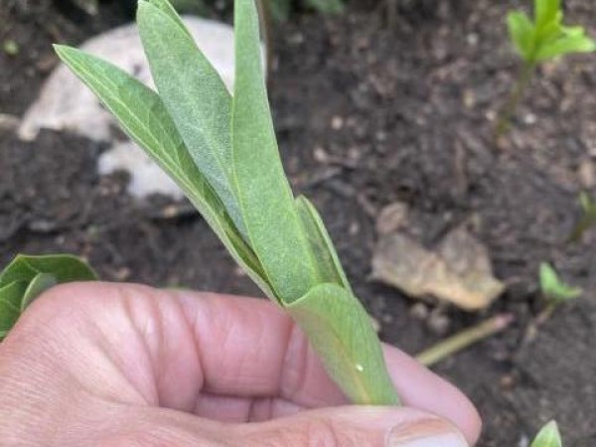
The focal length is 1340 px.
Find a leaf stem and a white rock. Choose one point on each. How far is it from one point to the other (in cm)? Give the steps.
Leaf stem: pixel (464, 340), depth ≈ 55.8 cm
White rock: pixel (98, 120), depth ≈ 61.0 cm
Gap in the image plane ≈ 18.7 cm
Depth gap = 61.0 − 55.8 = 5.2 cm
Distance = √(gap in the image plane² + depth gap²) = √(18.7² + 5.2²) = 19.4 cm
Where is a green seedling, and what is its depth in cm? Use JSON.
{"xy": [551, 297], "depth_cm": 55.3}
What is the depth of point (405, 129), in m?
0.62
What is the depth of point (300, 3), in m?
0.65
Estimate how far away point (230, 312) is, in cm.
47.8
